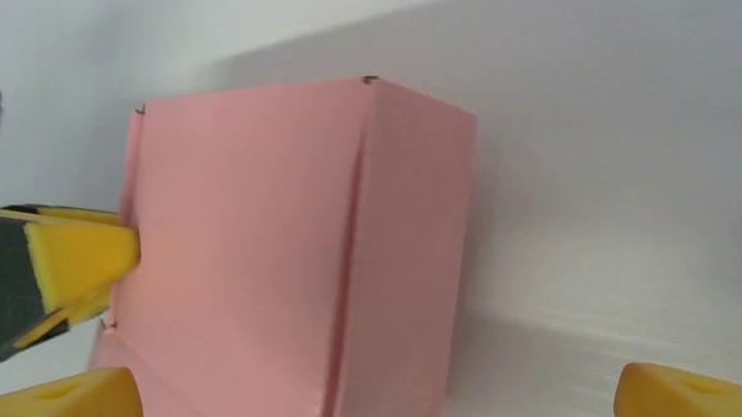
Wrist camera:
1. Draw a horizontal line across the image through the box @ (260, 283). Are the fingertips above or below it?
Below.
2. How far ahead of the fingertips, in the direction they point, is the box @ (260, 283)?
About 1.2 inches.
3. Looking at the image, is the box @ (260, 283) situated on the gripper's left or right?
Left.
